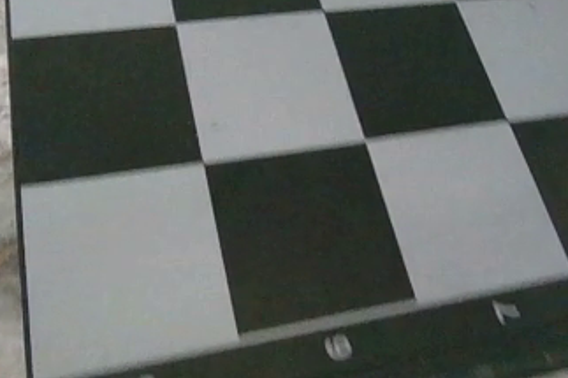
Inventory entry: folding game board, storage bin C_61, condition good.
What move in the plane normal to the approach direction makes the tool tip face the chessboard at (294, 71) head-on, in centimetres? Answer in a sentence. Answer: Move 0.3 centimetres right and 0.8 centimetres up to align with the chessboard at (294, 71).
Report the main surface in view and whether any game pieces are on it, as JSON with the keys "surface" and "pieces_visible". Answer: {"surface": "checkered board", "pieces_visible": false}
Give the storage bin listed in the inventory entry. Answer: Bin C_61
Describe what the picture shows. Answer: The picture shows a close, slightly blurry view of part of a checkered board with dark and pale grey squares, and a dark border with light markings along the bottom.
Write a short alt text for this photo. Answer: Close-up of the corner of an empty chessboard with dark and light squares.
